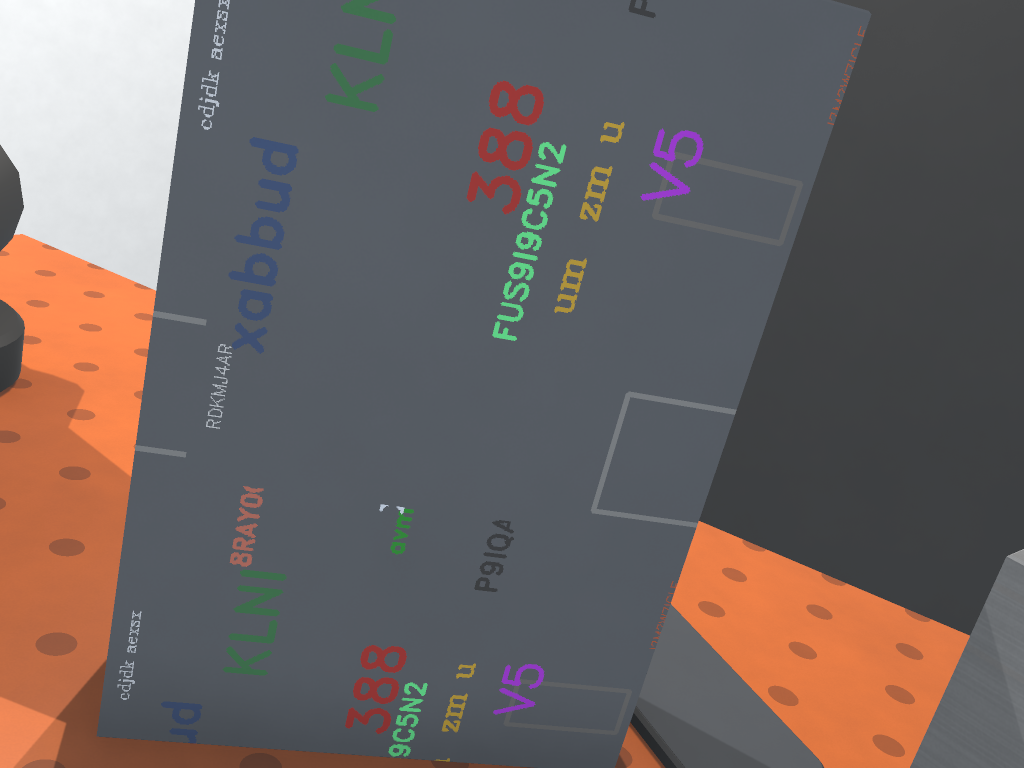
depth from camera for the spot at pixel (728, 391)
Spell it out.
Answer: Three hundred fifty-one millimetres.
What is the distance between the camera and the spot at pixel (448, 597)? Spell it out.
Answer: Three hundred sixty-two millimetres.
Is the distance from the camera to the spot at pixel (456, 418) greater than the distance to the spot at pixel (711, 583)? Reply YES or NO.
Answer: NO.
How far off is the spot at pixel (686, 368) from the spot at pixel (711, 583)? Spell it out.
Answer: Two hundred sixty-one millimetres.
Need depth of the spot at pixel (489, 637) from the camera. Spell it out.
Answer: Three hundred seventy-one millimetres.
